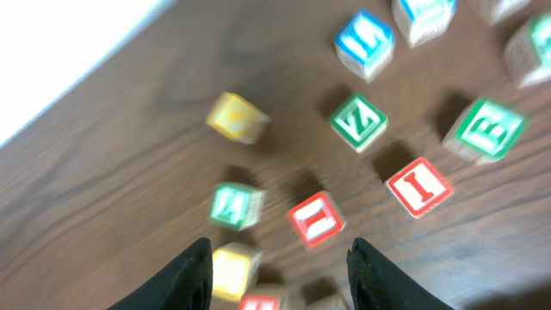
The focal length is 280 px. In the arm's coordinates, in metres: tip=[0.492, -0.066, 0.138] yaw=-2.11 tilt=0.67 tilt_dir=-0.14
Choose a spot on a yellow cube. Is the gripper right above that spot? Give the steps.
Yellow cube: at (236, 119)
Going straight down, the gripper lands at: (320, 226)
Gap right in the image ≈ -0.067 m
Gap up in the image ≈ 0.081 m
Image right, in the arm's axes = (cos(yaw), sin(yaw)) = (cos(-2.11), sin(-2.11)) = (-0.513, -0.858)
Image up, in the arm's axes = (-sin(yaw), cos(yaw)) = (0.858, -0.513)
Move = gap right × image right + gap up × image up = -0.067 × (-0.513, -0.858) + 0.081 × (0.858, -0.513) = (0.104, 0.016) m
Target = tip + move = (0.492, -0.066) + (0.104, 0.016) = (0.596, -0.050) m
Length of the move = √(0.104² + 0.016²) = 0.105 m
Lined up (within 0.02 m)? 0.105 ≥ 0.02, so no
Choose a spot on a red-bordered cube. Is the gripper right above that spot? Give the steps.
Red-bordered cube: at (316, 220)
Going straight down, the gripper lands at: (320, 226)
Gap right in the image ≈ -0.003 m
Gap up in the image ≈ 0.004 m
Image right, in the arm's axes = (cos(yaw), sin(yaw)) = (cos(-2.11), sin(-2.11)) = (-0.513, -0.858)
Image up, in the arm's axes = (-sin(yaw), cos(yaw)) = (0.858, -0.513)
Move = gap right × image right + gap up × image up = -0.003 × (-0.513, -0.858) + 0.004 × (0.858, -0.513) = (0.005, 0.001) m
Target = tip + move = (0.492, -0.066) + (0.005, 0.001) = (0.497, -0.065) m
Length of the move = √(0.005² + 0.001²) = 0.005 m
Lined up (within 0.02 m)? 0.005 < 0.02, so yes
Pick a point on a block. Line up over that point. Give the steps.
Block: at (417, 185)
Going straight down, the gripper lands at: (320, 226)
Gap right in the image ≈ 0.064 m
Gap up in the image ≈ 0.028 m
Image right, in the arm's axes = (cos(yaw), sin(yaw)) = (cos(-2.11), sin(-2.11)) = (-0.513, -0.858)
Image up, in the arm's axes = (-sin(yaw), cos(yaw)) = (0.858, -0.513)
Move = gap right × image right + gap up × image up = 0.064 × (-0.513, -0.858) + 0.028 × (0.858, -0.513) = (-0.009, -0.069) m
Target = tip + move = (0.492, -0.066) + (-0.009, -0.069) = (0.483, -0.135) m
Length of the move = √((-0.009)² + (-0.069)²) = 0.070 m
Lined up before moving (within 0.02 m)? 0.070 ≥ 0.02, so no
